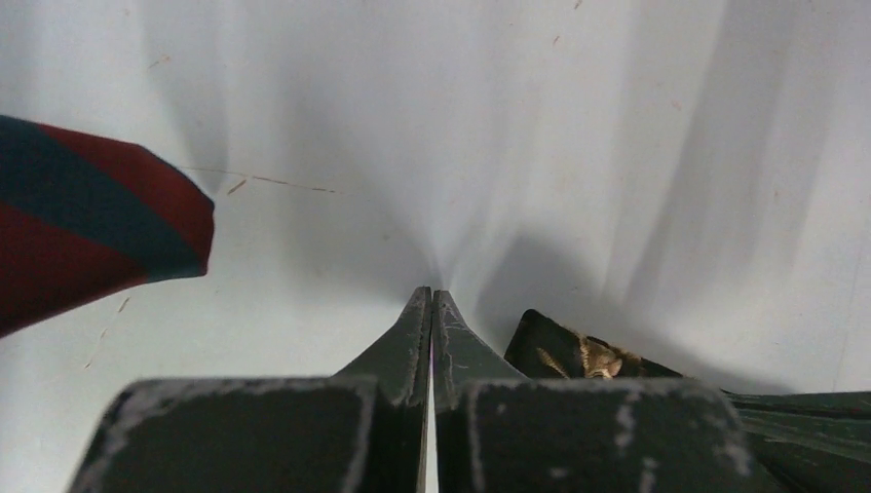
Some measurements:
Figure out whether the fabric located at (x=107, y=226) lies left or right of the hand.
left
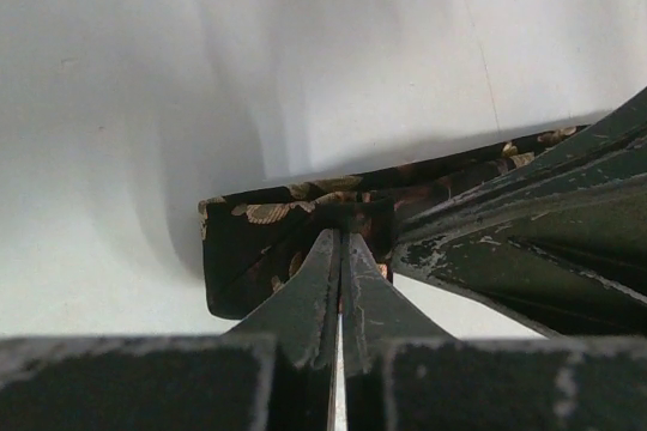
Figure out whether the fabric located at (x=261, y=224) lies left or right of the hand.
left
